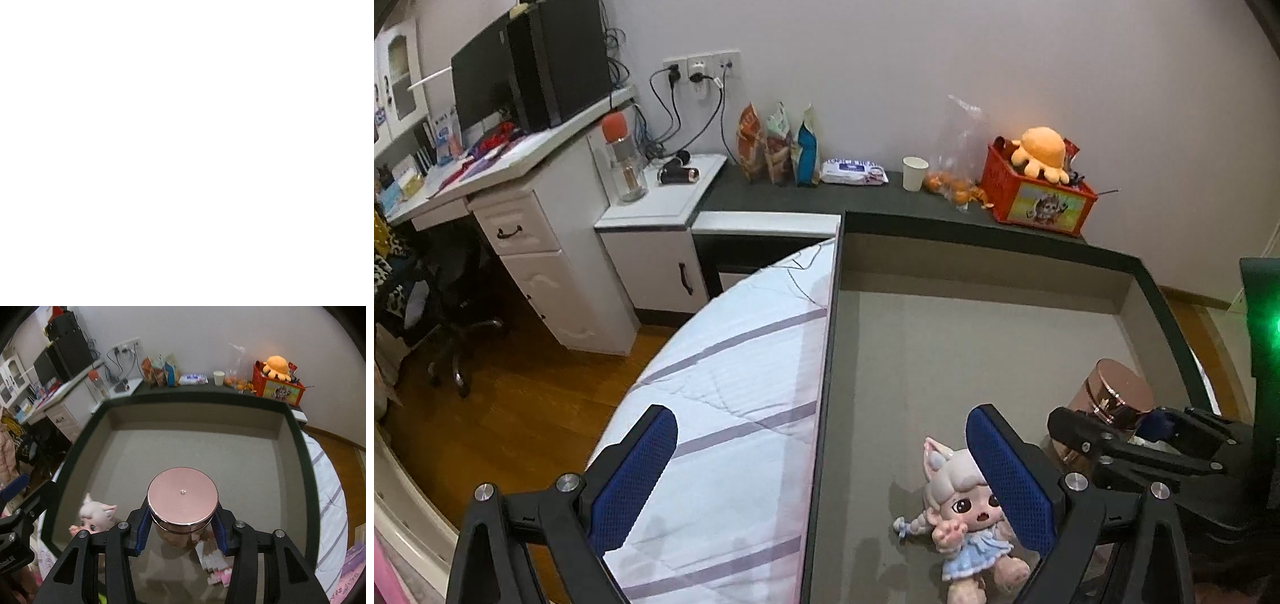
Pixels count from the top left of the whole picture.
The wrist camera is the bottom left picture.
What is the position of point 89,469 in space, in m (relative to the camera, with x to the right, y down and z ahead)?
(-0.139, 0.010, 0.184)

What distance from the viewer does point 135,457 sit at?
0.192 m

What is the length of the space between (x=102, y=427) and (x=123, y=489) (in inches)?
4.50

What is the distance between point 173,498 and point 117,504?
10.5 centimetres

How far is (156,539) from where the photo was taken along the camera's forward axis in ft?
0.435

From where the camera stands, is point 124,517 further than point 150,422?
No

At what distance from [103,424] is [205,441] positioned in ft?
0.550

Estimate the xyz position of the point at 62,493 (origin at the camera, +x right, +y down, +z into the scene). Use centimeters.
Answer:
(-15.5, 4.0, 13.5)

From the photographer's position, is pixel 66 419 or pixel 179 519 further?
pixel 66 419

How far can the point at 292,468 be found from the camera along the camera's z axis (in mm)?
125

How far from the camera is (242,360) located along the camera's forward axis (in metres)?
0.618

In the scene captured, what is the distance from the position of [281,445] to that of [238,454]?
6.6 centimetres

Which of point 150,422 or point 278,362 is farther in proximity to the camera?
point 278,362

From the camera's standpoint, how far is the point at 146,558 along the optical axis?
12.2cm

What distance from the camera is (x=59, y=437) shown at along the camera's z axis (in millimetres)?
1229

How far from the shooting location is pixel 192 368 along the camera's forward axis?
2.779 ft

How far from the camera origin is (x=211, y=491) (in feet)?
0.296
